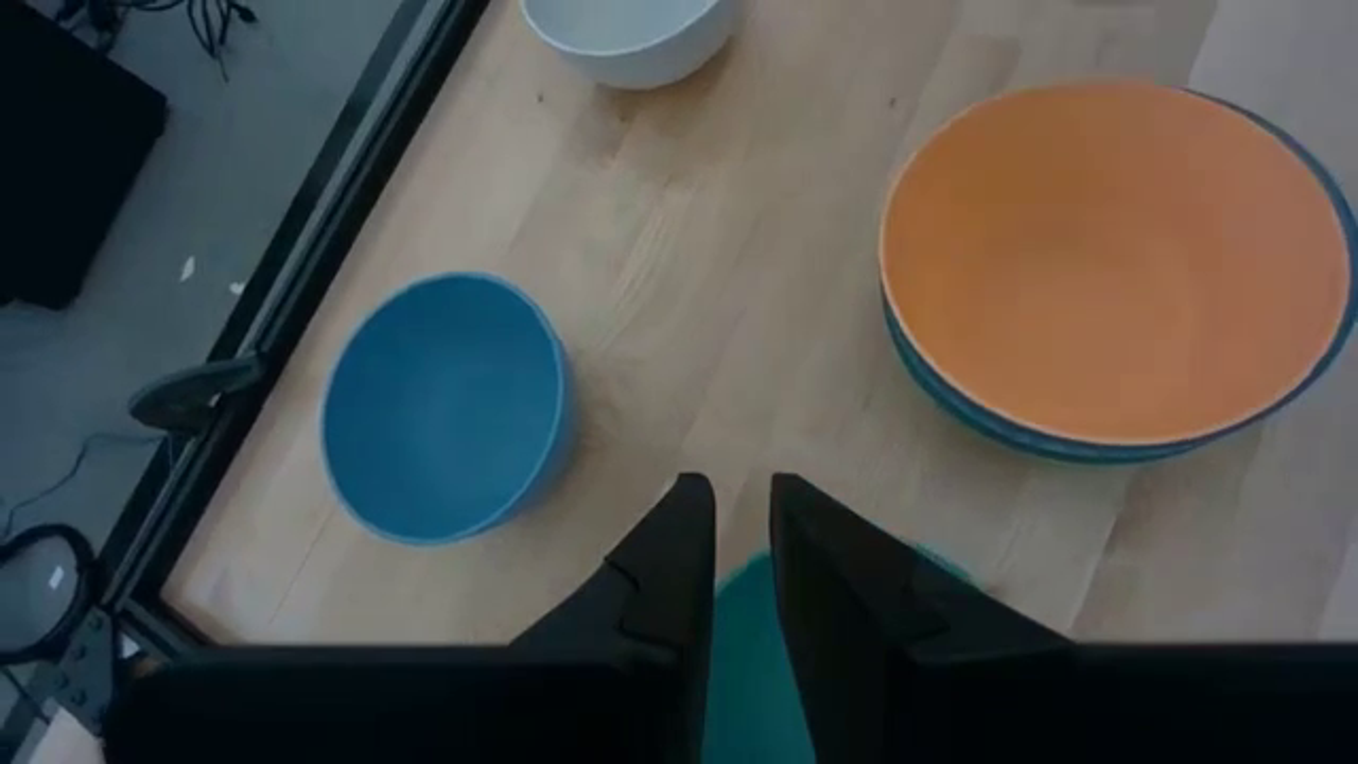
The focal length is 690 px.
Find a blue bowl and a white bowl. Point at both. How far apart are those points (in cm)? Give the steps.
Blue bowl: at (446, 417), depth ≈ 42.5 cm
White bowl: at (667, 49), depth ≈ 39.5 cm
Offset in the image plane ≈ 25.4 cm
Depth offset = 42.5 − 39.5 = 3.0 cm
Distance = √(offset in the image plane² + depth offset²) = √(25.4² + 3.0²) = 25.6 cm
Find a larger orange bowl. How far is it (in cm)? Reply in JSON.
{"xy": [1115, 253], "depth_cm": 33.2}
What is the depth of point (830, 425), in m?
0.379
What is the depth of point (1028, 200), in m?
0.334
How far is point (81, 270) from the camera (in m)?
1.726
